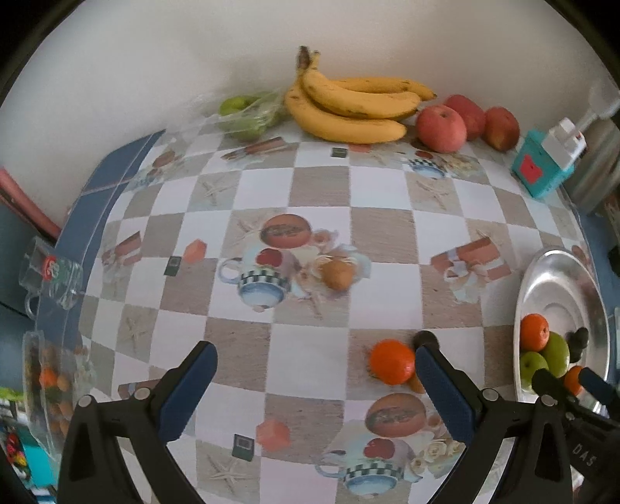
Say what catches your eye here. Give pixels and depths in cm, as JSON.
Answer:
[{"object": "checked worktop", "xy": [310, 194], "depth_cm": 24.6}]

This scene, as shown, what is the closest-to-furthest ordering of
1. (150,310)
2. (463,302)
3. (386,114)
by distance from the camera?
(463,302) < (150,310) < (386,114)

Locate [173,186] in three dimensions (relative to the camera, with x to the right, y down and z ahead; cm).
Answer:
(-19.9, -12.3, 27.8)

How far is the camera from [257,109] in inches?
10.26

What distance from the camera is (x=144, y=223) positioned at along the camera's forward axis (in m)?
0.259

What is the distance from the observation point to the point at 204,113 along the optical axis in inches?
12.74

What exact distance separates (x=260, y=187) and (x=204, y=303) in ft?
0.468

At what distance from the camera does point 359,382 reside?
17.4 centimetres

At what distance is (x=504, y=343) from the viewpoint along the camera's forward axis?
0.169 metres

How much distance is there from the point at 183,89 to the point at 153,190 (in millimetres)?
224

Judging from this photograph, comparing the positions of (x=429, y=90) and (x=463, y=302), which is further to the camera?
(x=429, y=90)

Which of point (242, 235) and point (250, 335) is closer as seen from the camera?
point (250, 335)

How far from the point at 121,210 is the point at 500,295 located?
0.514m

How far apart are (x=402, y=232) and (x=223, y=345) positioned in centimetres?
19.8

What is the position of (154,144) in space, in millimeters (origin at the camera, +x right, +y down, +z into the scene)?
(-325, -261, 350)

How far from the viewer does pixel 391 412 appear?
16.2cm

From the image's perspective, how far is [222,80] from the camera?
0.969 feet

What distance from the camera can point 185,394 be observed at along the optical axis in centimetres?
7.2
